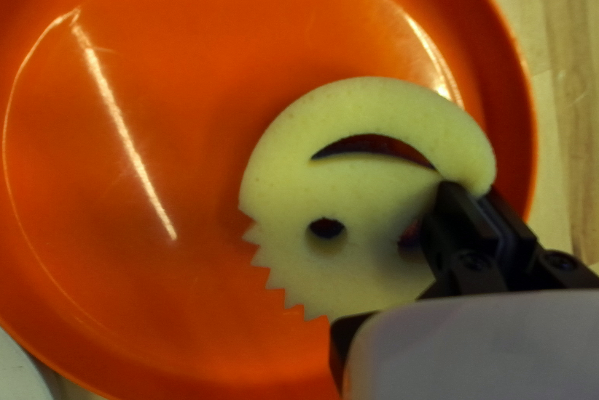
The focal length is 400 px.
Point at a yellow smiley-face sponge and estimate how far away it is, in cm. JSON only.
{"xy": [362, 190], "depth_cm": 14.8}
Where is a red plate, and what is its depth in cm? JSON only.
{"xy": [164, 305], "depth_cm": 21.1}
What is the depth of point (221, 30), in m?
0.162
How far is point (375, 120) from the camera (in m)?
0.136
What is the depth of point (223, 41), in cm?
16.4
